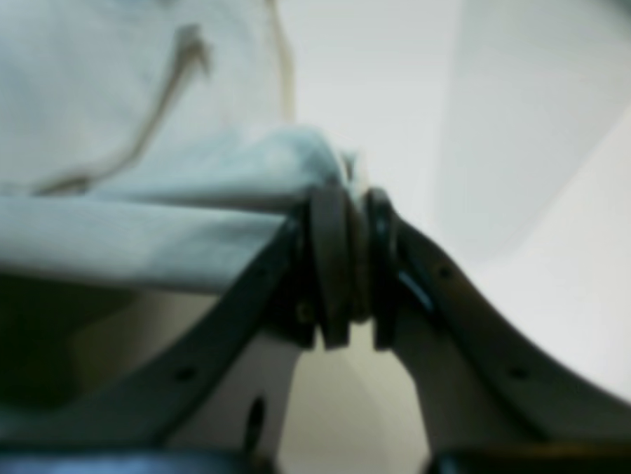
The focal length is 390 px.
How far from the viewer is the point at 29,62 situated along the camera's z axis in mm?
249

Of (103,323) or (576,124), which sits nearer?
(103,323)

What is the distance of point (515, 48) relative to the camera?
11.19 inches

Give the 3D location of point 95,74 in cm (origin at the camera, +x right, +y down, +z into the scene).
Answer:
(-13.2, -9.8, 24.7)

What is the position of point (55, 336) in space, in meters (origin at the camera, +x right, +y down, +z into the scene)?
(-0.124, 0.048, 0.198)

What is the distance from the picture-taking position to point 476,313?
0.219ft

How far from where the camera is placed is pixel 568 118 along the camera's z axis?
0.867 ft

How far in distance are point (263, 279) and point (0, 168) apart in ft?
0.725

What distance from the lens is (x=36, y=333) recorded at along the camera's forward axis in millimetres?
198

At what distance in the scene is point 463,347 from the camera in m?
0.059

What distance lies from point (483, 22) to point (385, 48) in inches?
3.40

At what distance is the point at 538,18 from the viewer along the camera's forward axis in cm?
29.5

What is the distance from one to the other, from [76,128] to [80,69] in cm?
4.1

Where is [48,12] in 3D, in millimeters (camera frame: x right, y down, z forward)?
(-167, -142, 261)

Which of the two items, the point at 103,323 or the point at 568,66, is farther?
the point at 568,66

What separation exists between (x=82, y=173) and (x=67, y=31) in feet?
0.332

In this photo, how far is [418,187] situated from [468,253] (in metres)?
0.053

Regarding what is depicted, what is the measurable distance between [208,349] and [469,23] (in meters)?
0.323

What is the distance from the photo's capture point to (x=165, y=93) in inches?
9.61

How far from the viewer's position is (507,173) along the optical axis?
9.77 inches
